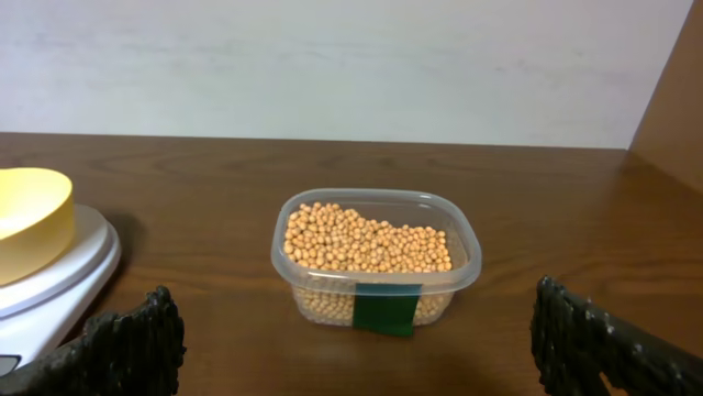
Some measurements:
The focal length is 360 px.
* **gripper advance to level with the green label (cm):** 13.8
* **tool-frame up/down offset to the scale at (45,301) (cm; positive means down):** 11.3
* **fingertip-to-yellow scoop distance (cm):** 27.9
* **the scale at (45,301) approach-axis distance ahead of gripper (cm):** 13.7
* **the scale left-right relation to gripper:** left
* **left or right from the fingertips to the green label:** right
